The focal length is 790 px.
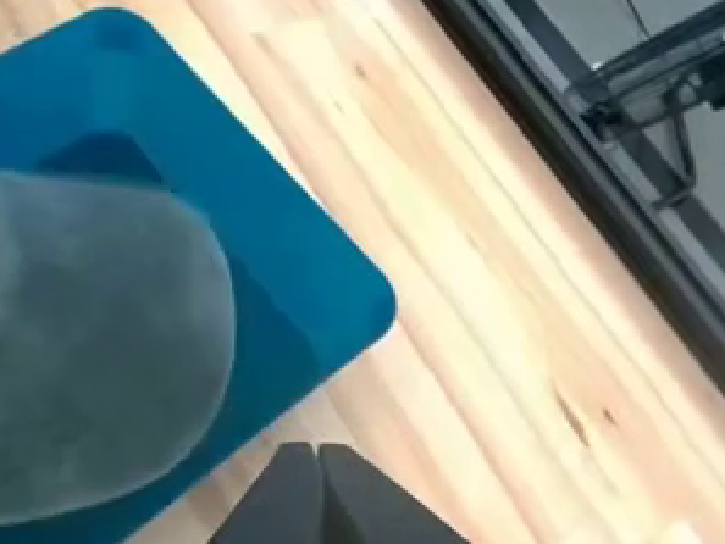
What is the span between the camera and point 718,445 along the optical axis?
1.361 ft

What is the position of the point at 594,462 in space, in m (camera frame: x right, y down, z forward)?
(0.108, 0.091, 0.388)

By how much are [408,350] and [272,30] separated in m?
0.196

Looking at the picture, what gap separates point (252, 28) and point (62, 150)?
0.136 meters

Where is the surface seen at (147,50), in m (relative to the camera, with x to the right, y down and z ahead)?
(-0.095, -0.097, 0.346)

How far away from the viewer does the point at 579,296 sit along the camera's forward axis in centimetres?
42.9

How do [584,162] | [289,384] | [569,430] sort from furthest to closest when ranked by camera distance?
1. [584,162]
2. [569,430]
3. [289,384]

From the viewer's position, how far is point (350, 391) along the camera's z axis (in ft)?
1.194

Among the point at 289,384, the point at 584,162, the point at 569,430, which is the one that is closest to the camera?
the point at 289,384

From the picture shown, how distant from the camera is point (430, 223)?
421 millimetres

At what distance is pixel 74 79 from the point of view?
0.352 m

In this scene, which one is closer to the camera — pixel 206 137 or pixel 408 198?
pixel 206 137

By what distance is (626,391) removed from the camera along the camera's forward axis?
412 mm

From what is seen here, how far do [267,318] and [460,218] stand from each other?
0.129 meters

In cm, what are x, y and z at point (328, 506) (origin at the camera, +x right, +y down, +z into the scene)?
(-0.4, 2.5, 8.2)

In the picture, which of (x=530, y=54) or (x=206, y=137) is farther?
(x=530, y=54)

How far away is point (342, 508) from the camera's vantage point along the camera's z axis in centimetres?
8.2

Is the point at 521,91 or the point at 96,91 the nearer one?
the point at 96,91

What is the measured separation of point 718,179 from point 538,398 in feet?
5.022

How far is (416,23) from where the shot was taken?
48.3 cm

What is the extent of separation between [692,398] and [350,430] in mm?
183

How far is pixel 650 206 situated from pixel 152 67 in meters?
0.270

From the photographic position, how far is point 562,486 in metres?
0.377
